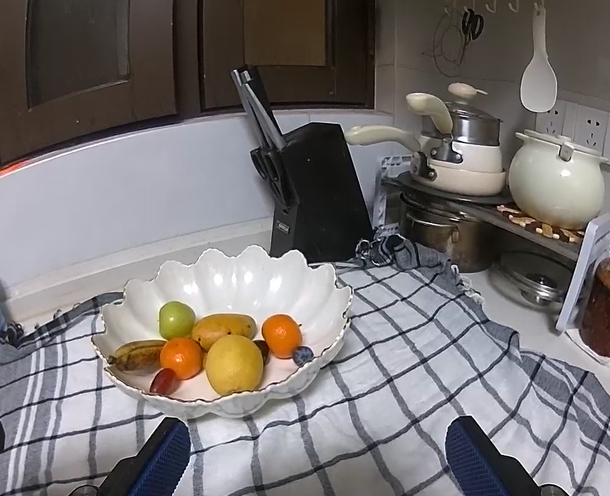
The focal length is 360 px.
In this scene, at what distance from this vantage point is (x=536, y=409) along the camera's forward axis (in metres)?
0.280

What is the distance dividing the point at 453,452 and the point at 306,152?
1.531ft

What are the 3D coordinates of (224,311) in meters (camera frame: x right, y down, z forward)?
(-0.108, 0.083, 0.463)

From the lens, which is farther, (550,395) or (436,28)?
(436,28)

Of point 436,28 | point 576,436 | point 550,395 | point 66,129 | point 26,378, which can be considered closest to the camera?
point 576,436

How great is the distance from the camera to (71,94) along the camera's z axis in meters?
0.462

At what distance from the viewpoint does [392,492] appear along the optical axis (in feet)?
0.730

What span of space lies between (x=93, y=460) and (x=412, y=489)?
0.289m

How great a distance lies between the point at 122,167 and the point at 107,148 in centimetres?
4.2

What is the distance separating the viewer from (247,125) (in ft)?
1.888

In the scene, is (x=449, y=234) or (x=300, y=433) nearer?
(x=300, y=433)

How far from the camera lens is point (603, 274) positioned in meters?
0.347

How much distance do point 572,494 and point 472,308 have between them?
0.287 meters

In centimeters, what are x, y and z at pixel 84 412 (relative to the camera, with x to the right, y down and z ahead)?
(-24.3, 16.3, 30.0)

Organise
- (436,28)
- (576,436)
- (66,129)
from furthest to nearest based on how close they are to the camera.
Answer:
1. (436,28)
2. (66,129)
3. (576,436)

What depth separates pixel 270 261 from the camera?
48.6cm

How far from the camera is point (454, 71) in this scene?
0.596 meters

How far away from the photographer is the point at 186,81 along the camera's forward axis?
1.840ft

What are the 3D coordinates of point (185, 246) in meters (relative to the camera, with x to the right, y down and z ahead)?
(-0.204, -0.008, 0.589)

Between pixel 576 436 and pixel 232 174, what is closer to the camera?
pixel 576 436

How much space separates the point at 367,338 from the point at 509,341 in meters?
0.176

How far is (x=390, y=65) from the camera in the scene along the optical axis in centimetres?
65.9

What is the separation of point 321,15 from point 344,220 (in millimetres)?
451
